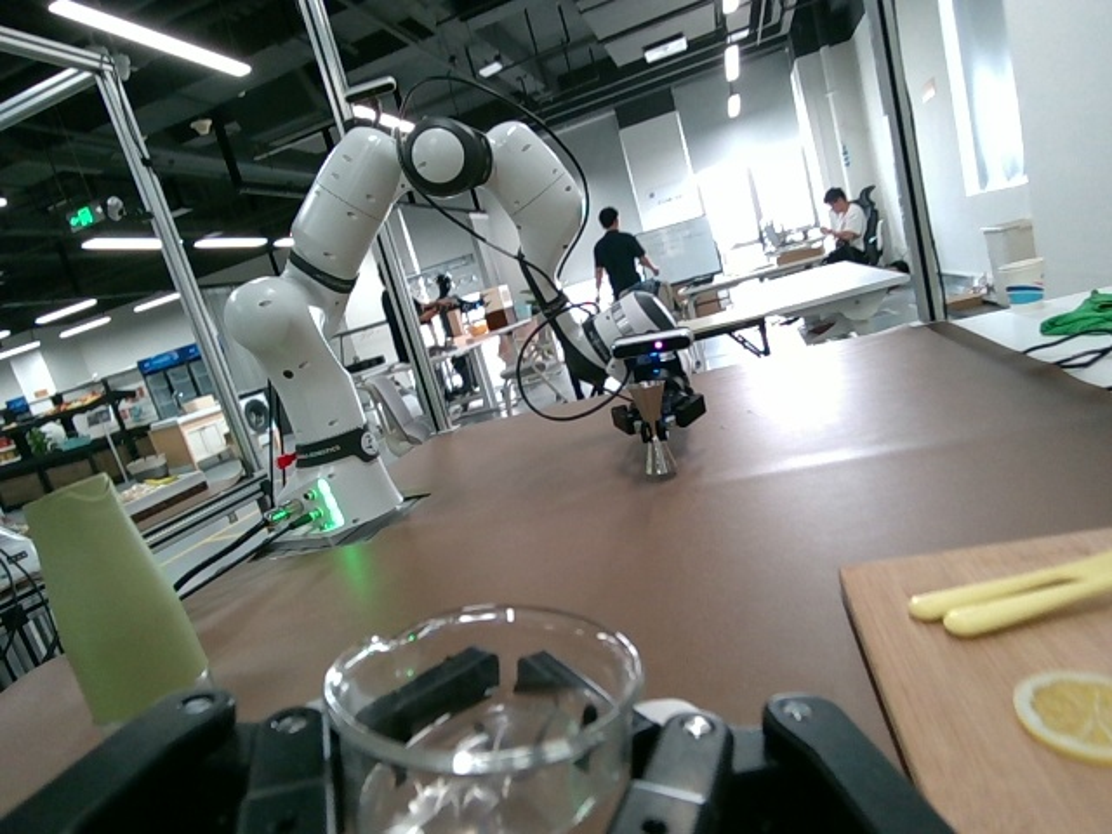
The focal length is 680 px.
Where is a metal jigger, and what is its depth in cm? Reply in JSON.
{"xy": [647, 395], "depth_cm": 88.7}
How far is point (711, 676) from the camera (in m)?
0.444
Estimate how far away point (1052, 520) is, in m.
0.514
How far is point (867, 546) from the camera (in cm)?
55.7
